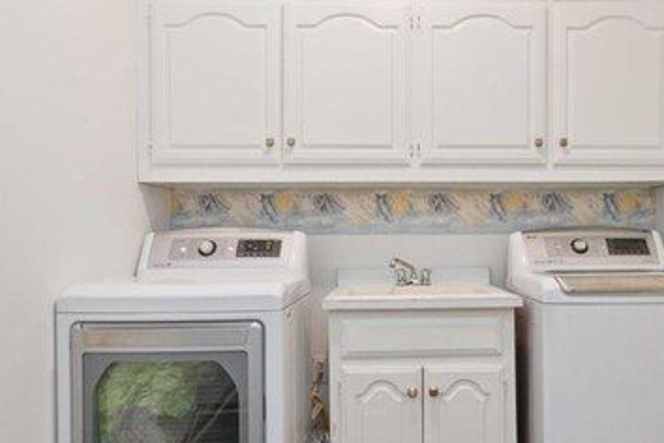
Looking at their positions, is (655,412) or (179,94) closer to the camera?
(655,412)

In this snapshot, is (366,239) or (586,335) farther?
(366,239)

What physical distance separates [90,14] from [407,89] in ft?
3.63

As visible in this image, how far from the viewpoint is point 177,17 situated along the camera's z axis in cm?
245

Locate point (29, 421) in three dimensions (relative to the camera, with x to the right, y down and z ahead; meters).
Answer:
(-0.80, 0.53, 1.70)

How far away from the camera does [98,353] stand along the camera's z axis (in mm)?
1825

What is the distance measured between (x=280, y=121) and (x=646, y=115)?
55.1 inches

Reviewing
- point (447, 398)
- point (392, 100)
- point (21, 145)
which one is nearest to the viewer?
point (21, 145)

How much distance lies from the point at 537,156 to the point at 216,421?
4.91ft

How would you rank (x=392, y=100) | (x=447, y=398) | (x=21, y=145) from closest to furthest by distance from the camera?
(x=21, y=145) → (x=447, y=398) → (x=392, y=100)

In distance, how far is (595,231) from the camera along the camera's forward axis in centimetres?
253

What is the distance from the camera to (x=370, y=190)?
269 centimetres

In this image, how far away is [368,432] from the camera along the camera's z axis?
202cm

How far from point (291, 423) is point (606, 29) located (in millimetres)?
1842

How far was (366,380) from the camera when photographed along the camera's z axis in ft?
6.66

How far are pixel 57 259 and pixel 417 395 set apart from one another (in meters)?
1.17

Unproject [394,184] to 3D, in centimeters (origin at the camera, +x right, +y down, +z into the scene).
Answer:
(26, -15, 254)

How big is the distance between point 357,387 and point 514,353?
21.8 inches

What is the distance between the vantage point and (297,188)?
2706 millimetres

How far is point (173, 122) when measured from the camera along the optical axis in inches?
96.4

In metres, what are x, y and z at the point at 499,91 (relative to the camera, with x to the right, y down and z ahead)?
(0.64, -0.49, 2.37)

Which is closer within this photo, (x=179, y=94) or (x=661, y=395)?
(x=661, y=395)

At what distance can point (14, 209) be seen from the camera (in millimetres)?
1655
